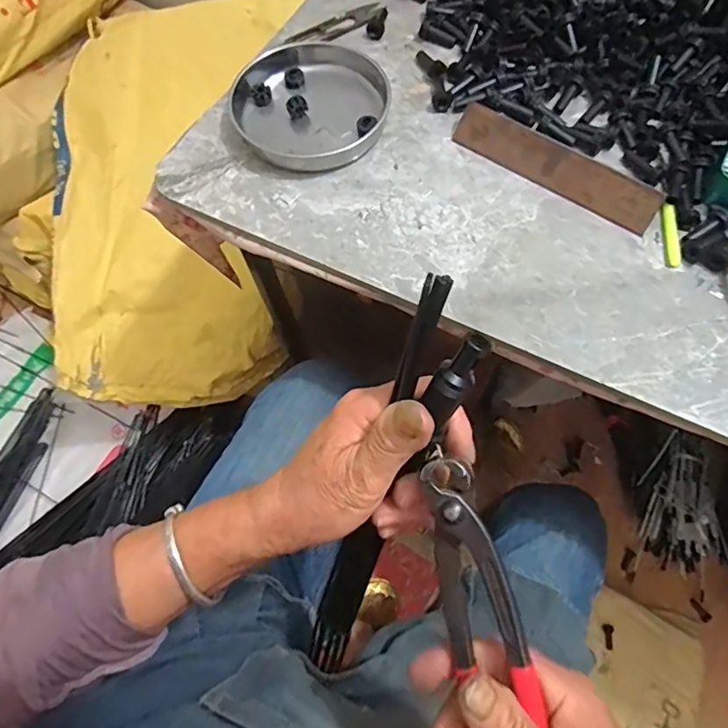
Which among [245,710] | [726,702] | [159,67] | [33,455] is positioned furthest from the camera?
[33,455]

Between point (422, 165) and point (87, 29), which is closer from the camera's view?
point (422, 165)

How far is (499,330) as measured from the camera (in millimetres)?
394

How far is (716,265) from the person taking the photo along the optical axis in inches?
15.65

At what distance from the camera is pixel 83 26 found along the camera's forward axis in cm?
102.5

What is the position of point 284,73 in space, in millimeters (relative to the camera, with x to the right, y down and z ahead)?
(-77, -286, 495)

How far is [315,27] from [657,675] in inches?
46.07

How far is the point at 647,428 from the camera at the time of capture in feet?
3.694

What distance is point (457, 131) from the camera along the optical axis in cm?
45.9

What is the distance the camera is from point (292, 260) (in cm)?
43.5

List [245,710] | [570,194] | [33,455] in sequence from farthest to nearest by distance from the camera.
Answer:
[33,455]
[570,194]
[245,710]

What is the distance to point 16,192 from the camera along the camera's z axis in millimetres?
1008

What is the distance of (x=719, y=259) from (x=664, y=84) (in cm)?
19.4

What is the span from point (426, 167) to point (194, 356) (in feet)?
1.996

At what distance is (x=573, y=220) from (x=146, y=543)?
1.256ft

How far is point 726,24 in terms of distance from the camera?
1.521ft

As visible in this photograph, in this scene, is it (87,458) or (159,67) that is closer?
(159,67)

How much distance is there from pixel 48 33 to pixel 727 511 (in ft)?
5.252

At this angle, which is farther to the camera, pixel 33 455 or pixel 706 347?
pixel 33 455

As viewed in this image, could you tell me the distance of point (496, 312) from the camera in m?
0.399

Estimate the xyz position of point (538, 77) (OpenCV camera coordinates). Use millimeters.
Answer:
(168, -277, 473)

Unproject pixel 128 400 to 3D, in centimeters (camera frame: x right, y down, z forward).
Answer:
(-40.5, 5.5, 94.9)

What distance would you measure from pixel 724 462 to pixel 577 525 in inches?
27.57
